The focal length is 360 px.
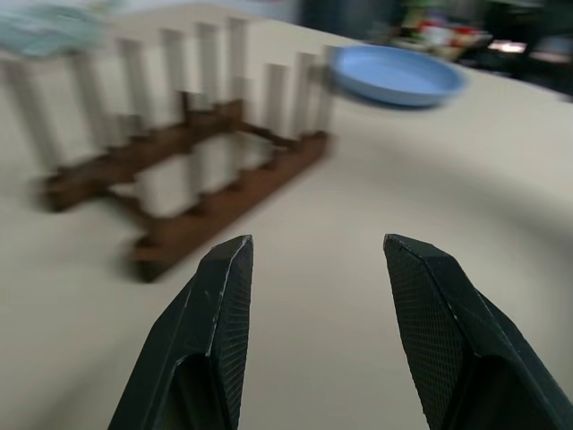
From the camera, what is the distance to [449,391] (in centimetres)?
6.5

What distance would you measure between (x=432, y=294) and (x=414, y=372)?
2.4 centimetres

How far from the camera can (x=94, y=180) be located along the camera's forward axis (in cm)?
24.4

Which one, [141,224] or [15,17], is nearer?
[141,224]

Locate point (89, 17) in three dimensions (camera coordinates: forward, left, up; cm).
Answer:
(51.1, 29.1, 29.4)

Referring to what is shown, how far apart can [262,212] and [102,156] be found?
5.09 inches

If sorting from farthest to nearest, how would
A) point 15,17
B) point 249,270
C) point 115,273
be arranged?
point 15,17, point 115,273, point 249,270

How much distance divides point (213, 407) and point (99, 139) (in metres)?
0.304

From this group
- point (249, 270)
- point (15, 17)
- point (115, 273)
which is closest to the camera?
point (249, 270)

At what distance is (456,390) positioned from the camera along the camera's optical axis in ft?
0.207

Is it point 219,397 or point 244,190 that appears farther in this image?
point 244,190

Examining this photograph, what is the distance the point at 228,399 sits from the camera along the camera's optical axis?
2.63 inches

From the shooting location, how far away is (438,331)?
2.71 inches

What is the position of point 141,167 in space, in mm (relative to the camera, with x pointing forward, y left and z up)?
(278, 115, 39)

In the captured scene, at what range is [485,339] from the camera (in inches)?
2.39

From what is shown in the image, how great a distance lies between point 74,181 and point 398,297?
230 mm

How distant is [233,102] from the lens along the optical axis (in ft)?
1.156

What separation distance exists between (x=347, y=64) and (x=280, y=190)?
1.028 ft

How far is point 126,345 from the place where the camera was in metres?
0.164

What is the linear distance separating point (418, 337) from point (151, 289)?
0.155m

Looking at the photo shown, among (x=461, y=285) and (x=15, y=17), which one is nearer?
(x=461, y=285)

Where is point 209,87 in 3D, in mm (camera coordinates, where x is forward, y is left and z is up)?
(400, 89, 148)

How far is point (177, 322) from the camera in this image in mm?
66
